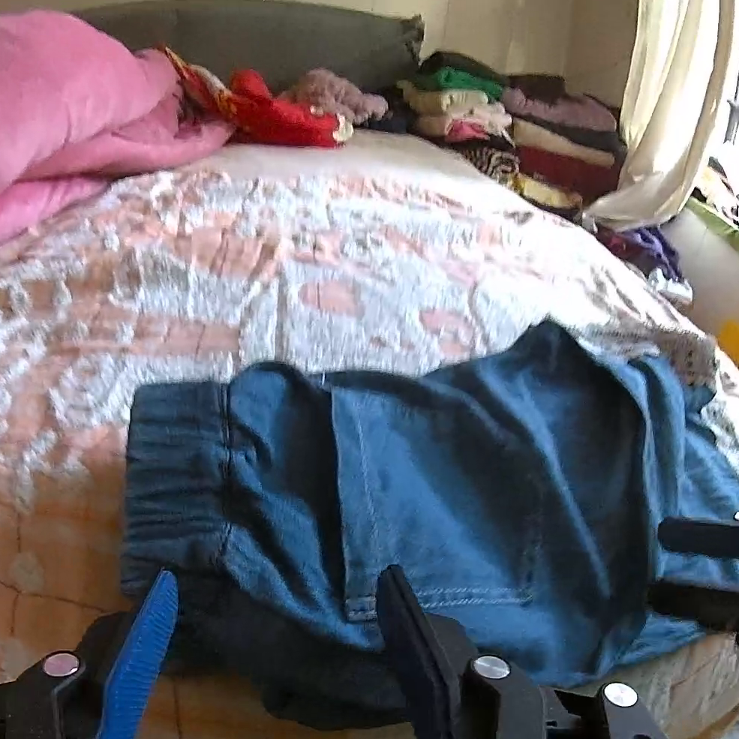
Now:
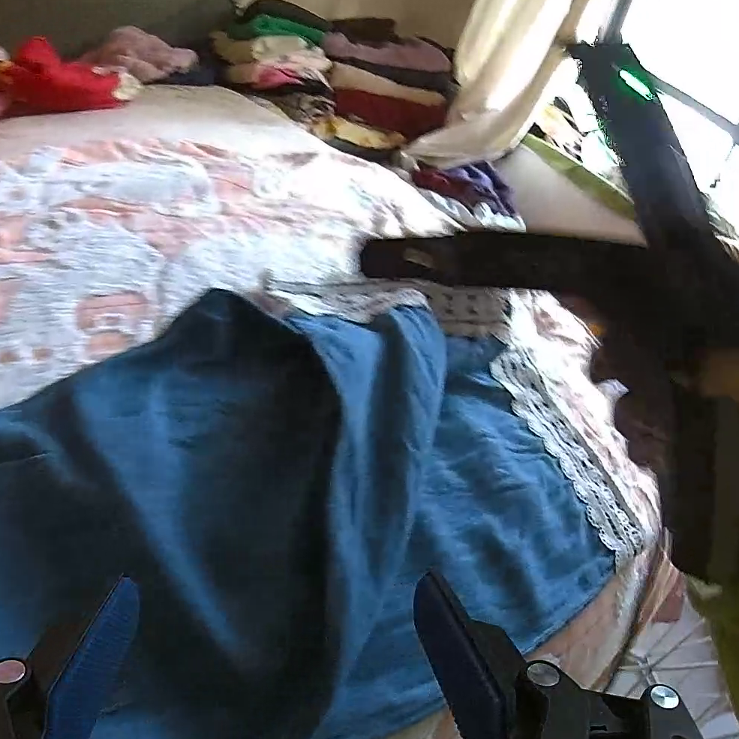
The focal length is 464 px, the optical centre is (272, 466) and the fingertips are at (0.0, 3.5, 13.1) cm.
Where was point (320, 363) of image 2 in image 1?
[622, 387]
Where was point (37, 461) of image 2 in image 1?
[472, 415]
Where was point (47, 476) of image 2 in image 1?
[482, 427]
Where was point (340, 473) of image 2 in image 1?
[645, 463]
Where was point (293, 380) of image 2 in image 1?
[602, 397]
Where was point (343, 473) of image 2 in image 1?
[646, 464]
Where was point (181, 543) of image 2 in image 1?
[566, 491]
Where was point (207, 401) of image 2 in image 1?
[551, 400]
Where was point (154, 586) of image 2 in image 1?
[557, 517]
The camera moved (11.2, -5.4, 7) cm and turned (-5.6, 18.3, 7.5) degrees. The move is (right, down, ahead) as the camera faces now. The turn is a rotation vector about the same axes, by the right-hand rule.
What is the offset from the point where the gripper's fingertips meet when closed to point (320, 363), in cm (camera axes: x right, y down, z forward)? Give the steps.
In image 1: (622, 387)
Lens distortion: too large to triangulate
Estimated depth ≈ 22.3 cm
Right of the camera = (x − centre x) × depth / focal length = (320 − 272) × 22.3 / 464 = 2.3 cm
Down from the camera = (y − centre y) × depth / focal length = (363 − 466) × 22.3 / 464 = -5.0 cm
From the fingertips = (right, down, depth) − fingertips = (2.3, -5.0, 22.3) − (0.0, 3.5, 13.1) = (2.3, -8.5, 9.2) cm
Between the fingers? no
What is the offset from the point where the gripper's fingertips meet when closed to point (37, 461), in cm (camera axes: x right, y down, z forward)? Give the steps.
In image 1: (472, 415)
Lens distortion: too large to triangulate
Estimated depth ≈ 16.2 cm
Right of the camera ≈ -9.0 cm
Down from the camera ≈ -0.2 cm
From the fingertips = (right, down, depth) − fingertips = (-9.0, -0.2, 16.2) − (0.0, 3.5, 13.1) = (-9.0, -3.7, 3.1) cm
Between the fingers? no
